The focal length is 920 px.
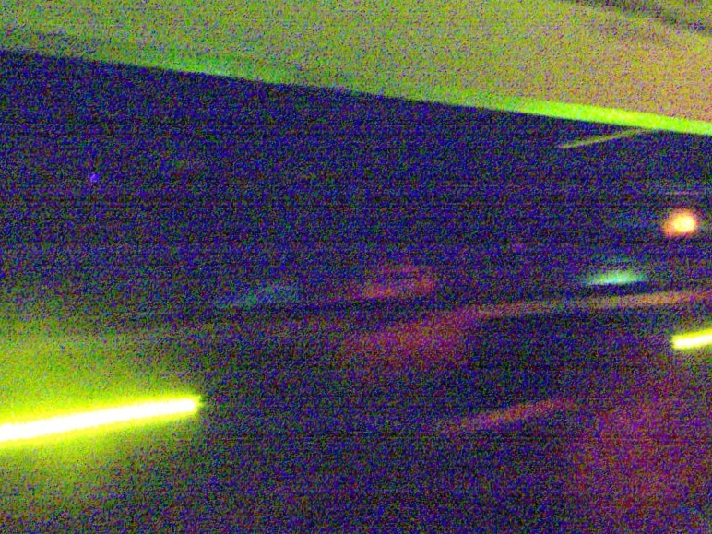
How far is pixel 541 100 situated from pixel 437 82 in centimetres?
46

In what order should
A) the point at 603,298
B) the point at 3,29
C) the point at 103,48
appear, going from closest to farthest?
the point at 3,29
the point at 103,48
the point at 603,298

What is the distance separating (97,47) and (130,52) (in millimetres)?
81

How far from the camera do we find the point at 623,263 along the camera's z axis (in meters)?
3.62

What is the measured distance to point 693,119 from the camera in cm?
349

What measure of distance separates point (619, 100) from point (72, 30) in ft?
6.42

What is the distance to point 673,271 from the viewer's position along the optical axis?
414 centimetres

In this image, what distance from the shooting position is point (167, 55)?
2.19 metres

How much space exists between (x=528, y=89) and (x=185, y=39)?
46.1 inches

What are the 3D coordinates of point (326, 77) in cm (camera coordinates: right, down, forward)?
(-8, -50, 246)

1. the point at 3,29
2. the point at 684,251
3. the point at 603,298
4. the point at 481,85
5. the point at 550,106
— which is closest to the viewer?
the point at 3,29

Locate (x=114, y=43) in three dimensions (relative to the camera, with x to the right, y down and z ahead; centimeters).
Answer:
(-55, -49, 210)

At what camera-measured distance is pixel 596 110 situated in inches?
124

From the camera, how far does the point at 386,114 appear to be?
2685mm

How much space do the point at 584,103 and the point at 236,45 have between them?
132 centimetres

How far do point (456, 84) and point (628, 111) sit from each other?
2.91ft

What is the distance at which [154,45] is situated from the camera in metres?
2.13

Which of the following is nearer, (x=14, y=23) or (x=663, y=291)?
(x=14, y=23)

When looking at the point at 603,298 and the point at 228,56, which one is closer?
the point at 228,56

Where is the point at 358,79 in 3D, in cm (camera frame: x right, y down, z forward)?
(1, -50, 251)

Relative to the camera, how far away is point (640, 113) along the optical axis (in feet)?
10.7

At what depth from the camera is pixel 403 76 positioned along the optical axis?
2.59 meters
